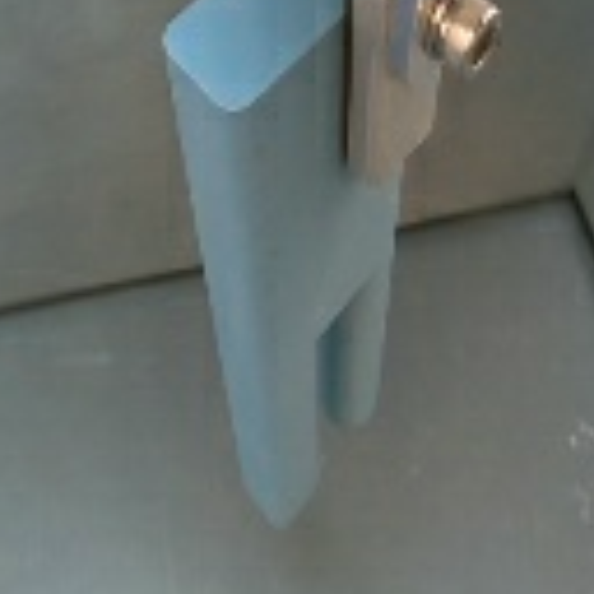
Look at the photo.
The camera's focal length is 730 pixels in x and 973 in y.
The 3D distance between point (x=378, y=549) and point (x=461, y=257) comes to 13.5 cm.
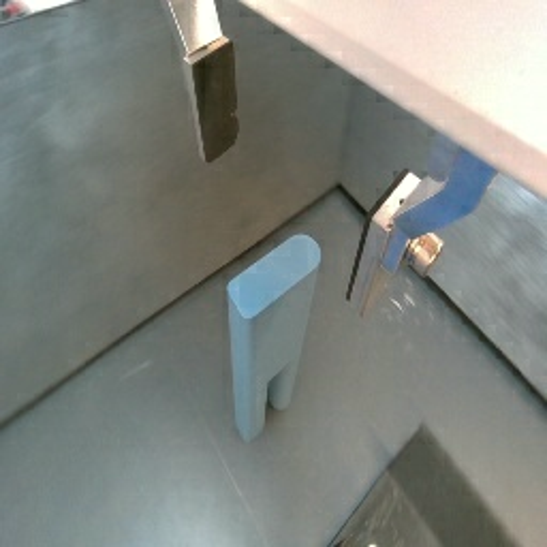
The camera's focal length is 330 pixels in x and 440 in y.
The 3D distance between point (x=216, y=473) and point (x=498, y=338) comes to 27.6 cm.
